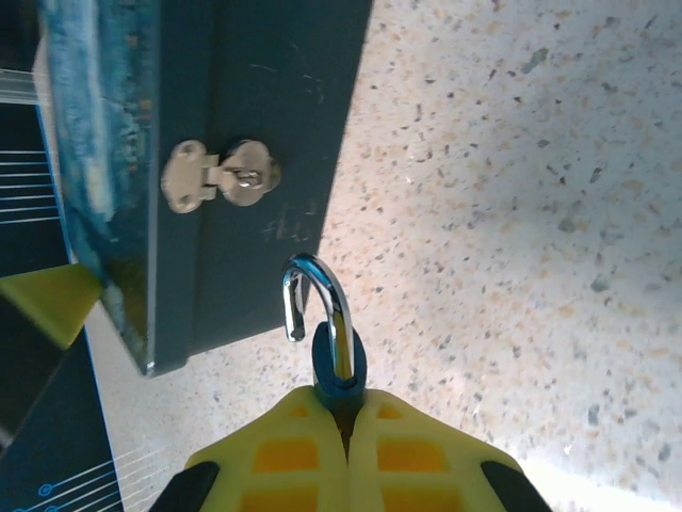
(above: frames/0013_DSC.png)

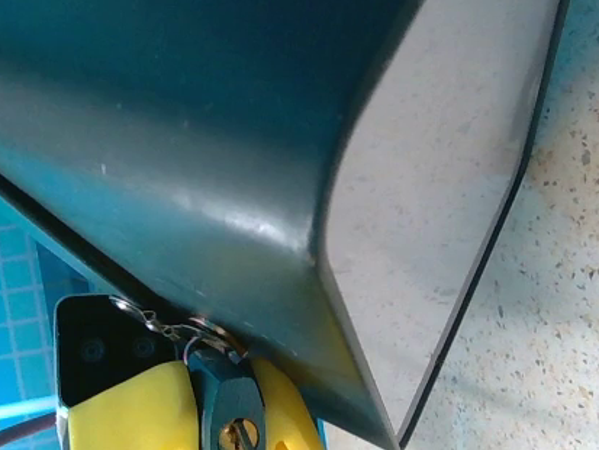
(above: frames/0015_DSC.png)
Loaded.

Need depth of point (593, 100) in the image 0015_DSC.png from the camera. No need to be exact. Estimated at 19 centimetres.
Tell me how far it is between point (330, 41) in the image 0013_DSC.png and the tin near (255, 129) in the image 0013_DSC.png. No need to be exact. Around 4 centimetres.
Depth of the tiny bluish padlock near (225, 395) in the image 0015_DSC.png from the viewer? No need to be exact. Around 11 centimetres.
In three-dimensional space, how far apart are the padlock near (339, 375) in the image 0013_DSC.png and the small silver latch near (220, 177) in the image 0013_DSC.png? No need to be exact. Close to 8 centimetres.
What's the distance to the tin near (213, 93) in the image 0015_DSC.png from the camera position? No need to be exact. Somewhere near 6 centimetres.
